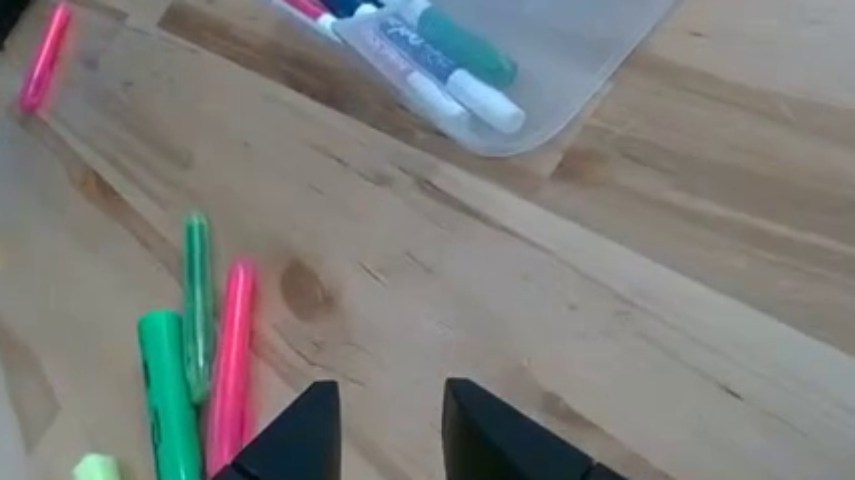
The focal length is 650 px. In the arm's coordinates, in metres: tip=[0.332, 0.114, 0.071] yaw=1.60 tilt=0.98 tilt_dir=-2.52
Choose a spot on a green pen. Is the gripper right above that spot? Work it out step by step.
Green pen: pixel (199, 300)
Where the gripper would land: (577, 459)
Gap right in the picture ≈ -0.137 m
Gap up in the picture ≈ 0.074 m
Picture right, in the arm's axes = (cos(yaw), sin(yaw)) = (cos(1.60), sin(1.60)) = (-0.029, 1.000)
Picture up, in the arm's axes = (-sin(yaw), cos(yaw)) = (-1.000, -0.029)
Move = gap right × picture right + gap up × picture up = -0.137 × (-0.029, 1.000) + 0.074 × (-1.000, -0.029) = (-0.070, -0.139) m
Target = tip + move = (0.332, 0.114) + (-0.070, -0.139) = (0.262, -0.025) m
Length of the move = √((-0.070)² + (-0.139)²) = 0.156 m
Lined up (within 0.02 m)? 0.156 ≥ 0.02, so no
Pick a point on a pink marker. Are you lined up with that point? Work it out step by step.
Pink marker: pixel (227, 414)
Where the gripper would land: (577, 459)
Gap right in the picture ≈ -0.115 m
Gap up in the picture ≈ 0.024 m
Picture right, in the arm's axes = (cos(yaw), sin(yaw)) = (cos(1.60), sin(1.60)) = (-0.029, 1.000)
Picture up, in the arm's axes = (-sin(yaw), cos(yaw)) = (-1.000, -0.029)
Move = gap right × picture right + gap up × picture up = -0.115 × (-0.029, 1.000) + 0.024 × (-1.000, -0.029) = (-0.021, -0.116) m
Target = tip + move = (0.332, 0.114) + (-0.021, -0.116) = (0.311, -0.002) m
Length of the move = √((-0.021)² + (-0.116)²) = 0.118 m
Lined up (within 0.02 m)? 0.118 ≥ 0.02, so no
